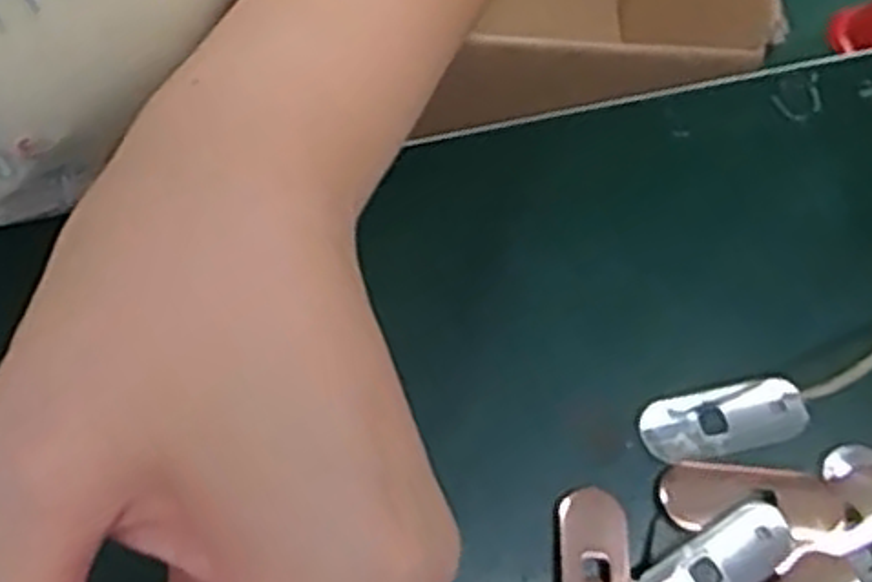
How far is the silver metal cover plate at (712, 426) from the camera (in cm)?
31.8
